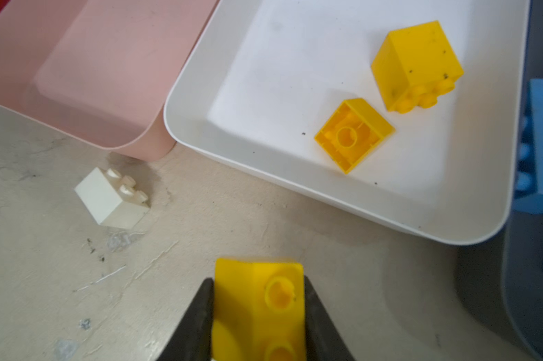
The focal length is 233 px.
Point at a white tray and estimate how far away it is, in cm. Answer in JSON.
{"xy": [284, 32], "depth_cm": 20.1}
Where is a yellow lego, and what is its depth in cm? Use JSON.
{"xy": [260, 317], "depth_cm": 7.1}
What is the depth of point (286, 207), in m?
0.159
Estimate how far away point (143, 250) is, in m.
0.163
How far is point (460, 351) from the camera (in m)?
0.124
